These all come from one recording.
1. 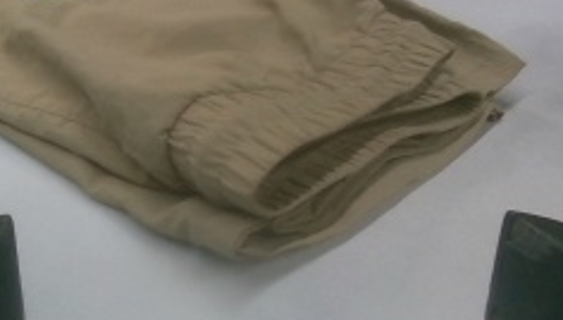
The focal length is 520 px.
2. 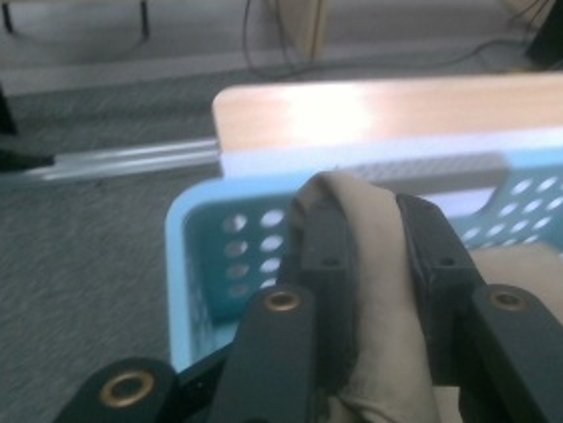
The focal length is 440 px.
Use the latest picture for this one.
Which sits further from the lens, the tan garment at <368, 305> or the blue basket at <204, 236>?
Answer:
blue basket
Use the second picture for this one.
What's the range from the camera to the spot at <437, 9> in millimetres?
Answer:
1818
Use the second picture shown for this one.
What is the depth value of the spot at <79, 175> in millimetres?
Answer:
1108
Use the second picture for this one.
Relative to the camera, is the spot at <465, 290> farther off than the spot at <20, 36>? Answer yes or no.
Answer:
no
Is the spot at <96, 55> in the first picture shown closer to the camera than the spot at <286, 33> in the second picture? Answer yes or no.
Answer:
yes
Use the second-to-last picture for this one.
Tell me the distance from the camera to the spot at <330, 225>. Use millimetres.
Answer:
215
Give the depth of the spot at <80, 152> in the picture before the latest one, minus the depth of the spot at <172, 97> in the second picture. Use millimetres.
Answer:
-1087
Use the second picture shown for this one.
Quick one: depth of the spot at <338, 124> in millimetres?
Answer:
347
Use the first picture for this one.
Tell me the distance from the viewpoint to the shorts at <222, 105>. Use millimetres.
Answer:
203
